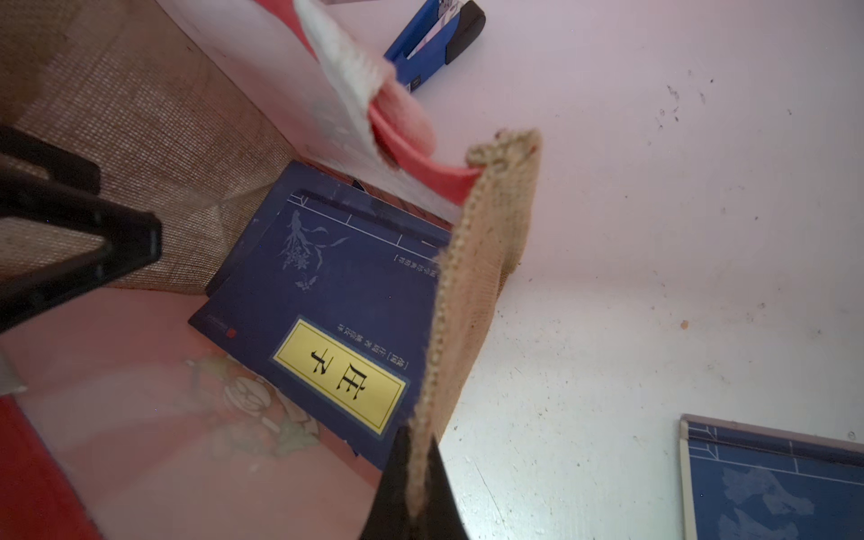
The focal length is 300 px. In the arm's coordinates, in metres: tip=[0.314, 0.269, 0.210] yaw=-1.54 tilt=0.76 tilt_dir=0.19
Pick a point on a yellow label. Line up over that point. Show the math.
Yellow label: at (364, 389)
Where the gripper would land: (449, 390)
Offset right in the picture ~ -0.051 m
Offset up in the picture ~ 0.007 m
Picture right, in the arm's axes = (cos(yaw), sin(yaw)) = (cos(-1.54), sin(-1.54)) = (0.031, -1.000)
Picture up, in the arm's axes = (-sin(yaw), cos(yaw)) = (1.000, 0.031)
Move = offset right * picture right + offset up * picture up = -0.051 * (0.031, -1.000) + 0.007 * (1.000, 0.031) = (0.005, 0.051) m
Goal = tip + move = (0.314, 0.269) + (0.005, 0.051) = (0.319, 0.320) m
Length of the move = sqrt(0.005**2 + 0.051**2) = 0.051 m
Lined up before moving (within 0.02 m)? 0.051 >= 0.02, so no
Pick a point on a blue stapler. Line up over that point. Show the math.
Blue stapler: at (445, 27)
Where the gripper would land: (449, 390)
Offset right in the picture ~ 0.005 m
Offset up in the picture ~ 0.374 m
Picture right, in the arm's axes = (cos(yaw), sin(yaw)) = (cos(-1.54), sin(-1.54)) = (0.031, -1.000)
Picture up, in the arm's axes = (-sin(yaw), cos(yaw)) = (1.000, 0.031)
Move = offset right * picture right + offset up * picture up = 0.005 * (0.031, -1.000) + 0.374 * (1.000, 0.031) = (0.374, 0.007) m
Goal = tip + move = (0.314, 0.269) + (0.374, 0.007) = (0.688, 0.276) m
Length of the move = sqrt(0.374**2 + 0.007**2) = 0.374 m
Lined up before moving (within 0.02 m)? 0.374 >= 0.02, so no
